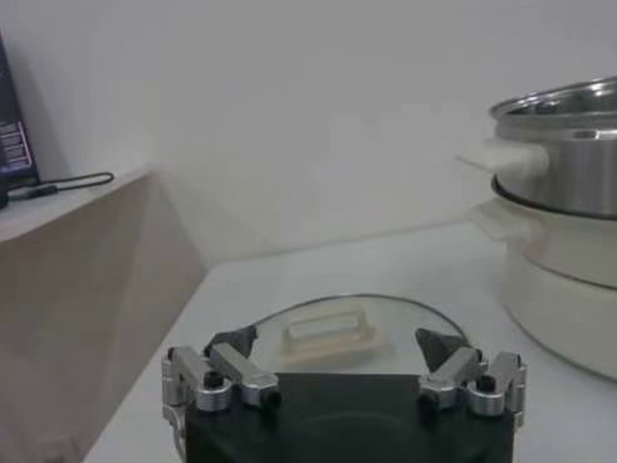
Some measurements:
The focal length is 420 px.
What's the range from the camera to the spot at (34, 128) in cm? Roughly 72.3 cm.
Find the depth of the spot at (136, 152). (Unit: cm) Roughly 72.7 cm.
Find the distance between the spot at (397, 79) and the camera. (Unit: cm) Roughly 67.7 cm.
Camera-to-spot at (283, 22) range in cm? Roughly 66.0 cm.
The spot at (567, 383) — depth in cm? Roughly 33.8 cm.
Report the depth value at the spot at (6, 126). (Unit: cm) Roughly 67.9 cm.
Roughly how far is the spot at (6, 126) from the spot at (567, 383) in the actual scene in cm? Roughly 83.6 cm.
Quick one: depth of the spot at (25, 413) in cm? Roughly 89.1 cm.
